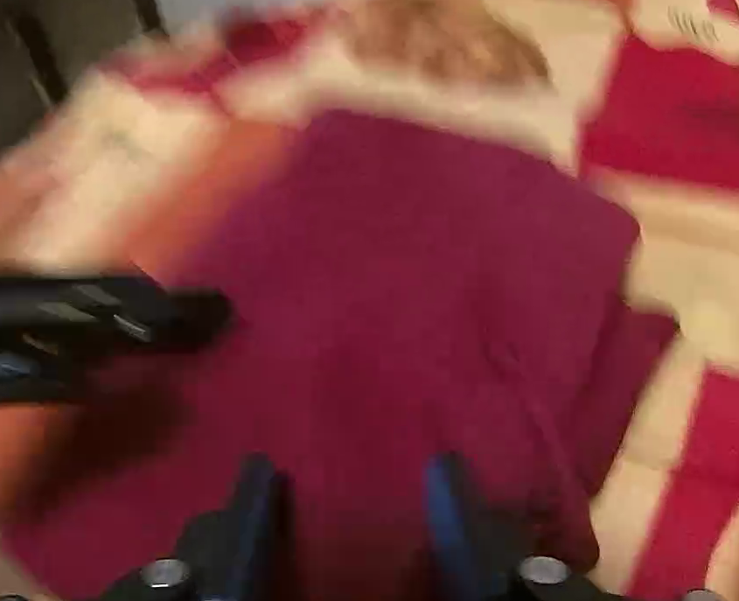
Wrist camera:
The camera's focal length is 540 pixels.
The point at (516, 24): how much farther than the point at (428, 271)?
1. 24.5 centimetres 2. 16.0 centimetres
1
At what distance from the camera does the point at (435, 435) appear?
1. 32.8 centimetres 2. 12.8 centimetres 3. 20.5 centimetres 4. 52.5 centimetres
2
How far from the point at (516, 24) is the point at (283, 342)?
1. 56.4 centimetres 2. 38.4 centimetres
2
